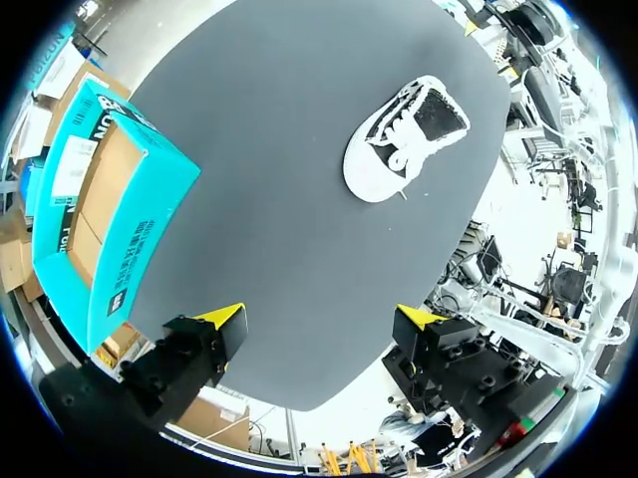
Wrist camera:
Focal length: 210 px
- range the spot at 248,192 to the shoe @ 406,139 (m): 0.222
- range the spot at 327,151 to the spot at 473,86 (m): 0.445
- range the spot at 350,305 to the spot at 189,279 (m): 0.266
- range the spot at 276,231 to the spot at 422,349 (m): 0.253
- the shoe @ 406,139 depth value (m): 0.229
- viewer distance to the spot at 473,86 (m): 0.318
- far object the spot at 189,279 vs the spot at 350,305: spot at 350,305
- depth at the spot at 276,231 (m): 0.295
